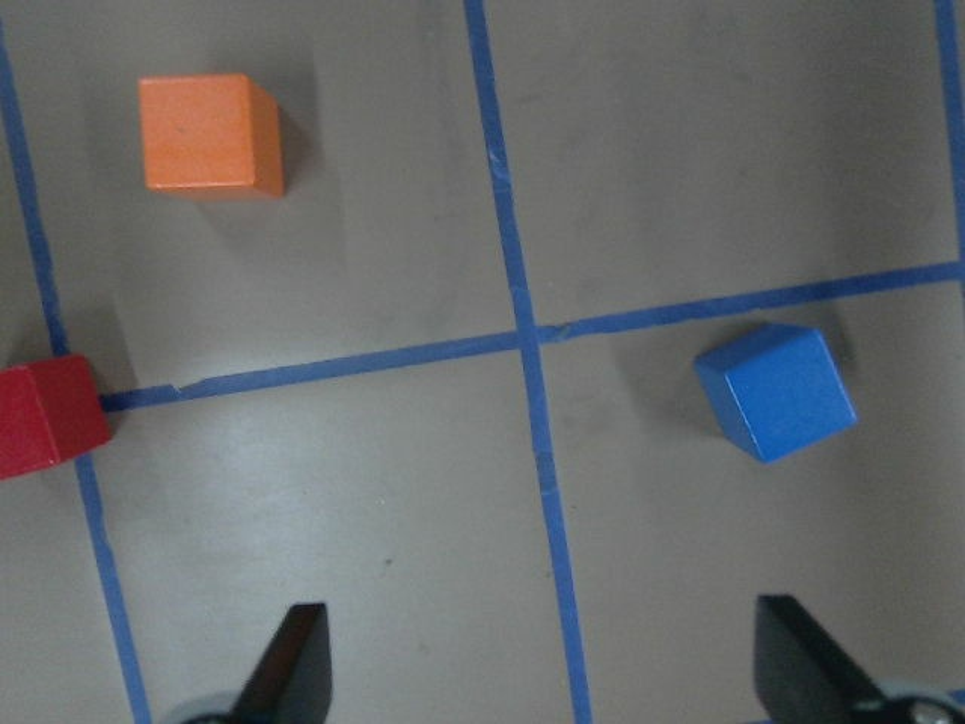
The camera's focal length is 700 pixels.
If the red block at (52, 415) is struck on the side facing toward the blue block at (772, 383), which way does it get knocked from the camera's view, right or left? left
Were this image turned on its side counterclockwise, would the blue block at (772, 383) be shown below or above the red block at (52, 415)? above
